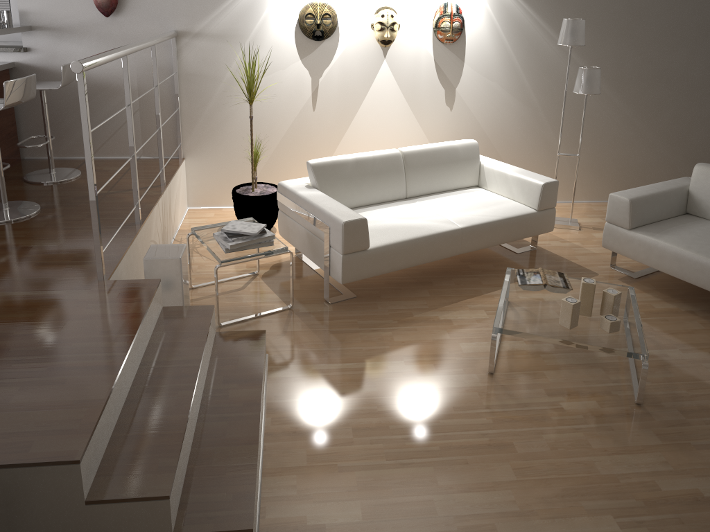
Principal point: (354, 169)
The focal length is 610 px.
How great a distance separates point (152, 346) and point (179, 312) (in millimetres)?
300

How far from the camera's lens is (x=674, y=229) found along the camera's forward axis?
3.89 metres

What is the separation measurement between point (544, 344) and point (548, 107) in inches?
103

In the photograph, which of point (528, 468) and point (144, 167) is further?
point (144, 167)

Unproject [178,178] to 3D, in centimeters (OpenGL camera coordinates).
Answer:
(-140, -7, -482)

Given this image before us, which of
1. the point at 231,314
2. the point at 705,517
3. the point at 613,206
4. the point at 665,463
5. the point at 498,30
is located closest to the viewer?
the point at 705,517

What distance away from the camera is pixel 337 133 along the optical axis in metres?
5.20

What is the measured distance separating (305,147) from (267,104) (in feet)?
1.59

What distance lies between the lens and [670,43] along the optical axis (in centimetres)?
529

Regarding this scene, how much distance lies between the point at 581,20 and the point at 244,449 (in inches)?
149

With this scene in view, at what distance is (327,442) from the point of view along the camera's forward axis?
253 centimetres

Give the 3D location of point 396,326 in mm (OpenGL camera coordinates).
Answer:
(233, -892, -3431)

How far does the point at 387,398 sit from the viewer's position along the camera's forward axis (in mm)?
2815

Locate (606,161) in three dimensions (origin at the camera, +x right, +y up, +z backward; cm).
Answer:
(229, 7, -554)

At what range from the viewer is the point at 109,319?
2572mm

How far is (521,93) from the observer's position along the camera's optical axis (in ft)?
17.3

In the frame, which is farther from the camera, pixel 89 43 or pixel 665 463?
pixel 89 43

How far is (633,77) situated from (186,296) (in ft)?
13.8

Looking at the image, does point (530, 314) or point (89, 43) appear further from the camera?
point (89, 43)

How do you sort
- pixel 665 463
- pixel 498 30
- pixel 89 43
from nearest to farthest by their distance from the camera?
1. pixel 665 463
2. pixel 89 43
3. pixel 498 30

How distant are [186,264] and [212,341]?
21.0 inches

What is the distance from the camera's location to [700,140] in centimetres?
558

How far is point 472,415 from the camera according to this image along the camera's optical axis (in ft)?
8.89
